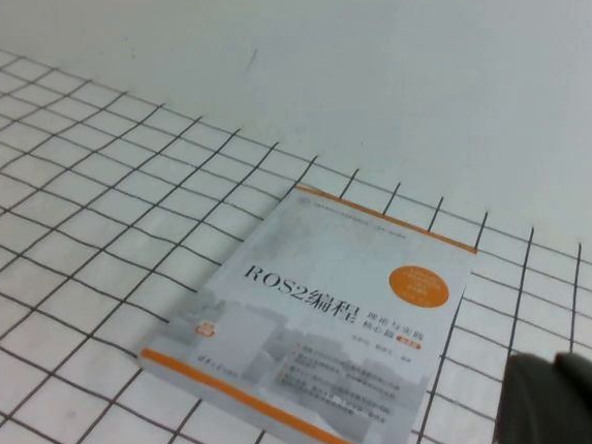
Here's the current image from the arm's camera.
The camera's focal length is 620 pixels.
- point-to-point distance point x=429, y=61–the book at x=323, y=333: 294 mm.
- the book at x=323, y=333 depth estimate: 475 mm.
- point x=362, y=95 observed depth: 654 mm.
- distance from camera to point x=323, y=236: 574 mm.
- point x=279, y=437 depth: 413 mm.
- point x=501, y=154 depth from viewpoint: 634 mm.
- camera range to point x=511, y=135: 620 mm.
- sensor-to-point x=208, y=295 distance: 490 mm.
